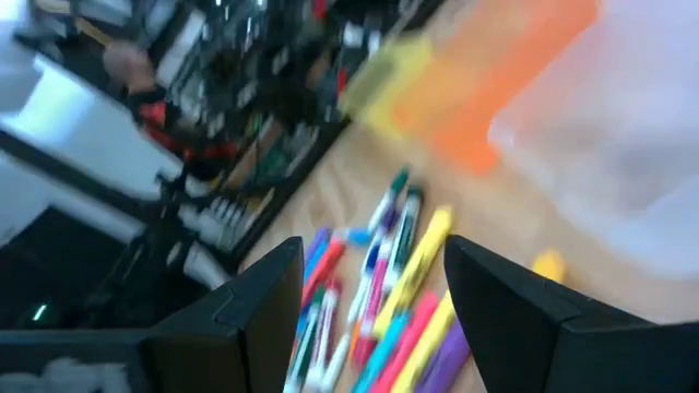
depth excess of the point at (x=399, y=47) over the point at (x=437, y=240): 246 mm
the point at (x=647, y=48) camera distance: 261 mm
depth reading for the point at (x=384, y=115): 475 mm
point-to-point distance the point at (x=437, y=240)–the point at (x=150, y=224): 621 mm
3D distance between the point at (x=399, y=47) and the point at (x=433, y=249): 372 mm
